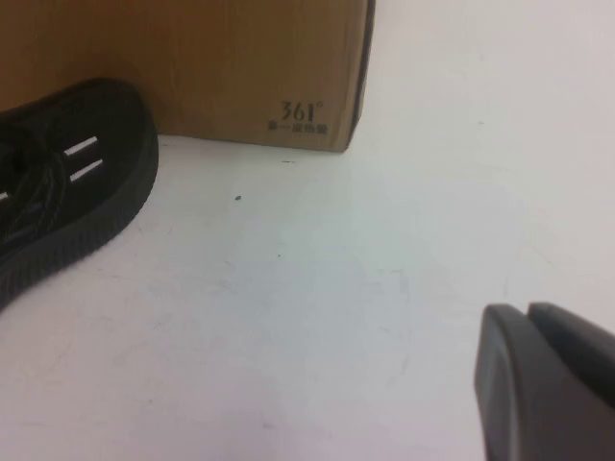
Question: Tell which is farther away: the shoe box at column 192, row 62 or the spot at column 330, row 271. Answer in a sentence.
Answer: It would be the shoe box at column 192, row 62.

Question: Could you estimate how far the spot at column 394, row 105 is from the camera, in millimeters? Roughly is fine. Answer in a sentence.
Answer: Its depth is about 423 millimetres.

Question: Camera-to-spot at column 163, row 160 range, in millimeters? Roughly is fine. Answer in a sentence.
Answer: I'd estimate 358 millimetres.

Question: distance from camera to the spot at column 232, row 103, in millimeters? Roughly is fine. Tell me briefly.
Answer: About 360 millimetres.

Question: Give an estimate of the distance between the spot at column 330, row 271 and the spot at column 163, row 160. (Unit: millimeters) Roughly is fine. Tell me briefly.
Answer: Around 134 millimetres.

Question: Checking: how far is the spot at column 481, row 211 from my camera right now, in millimeters? Roughly is fine. Tell me briefly.
Answer: Close to 338 millimetres.

Question: what is distance of the spot at column 201, row 180 to the camera
(Unit: millimeters) Roughly is fine. Answer in a sentence.
Answer: I'd estimate 346 millimetres.

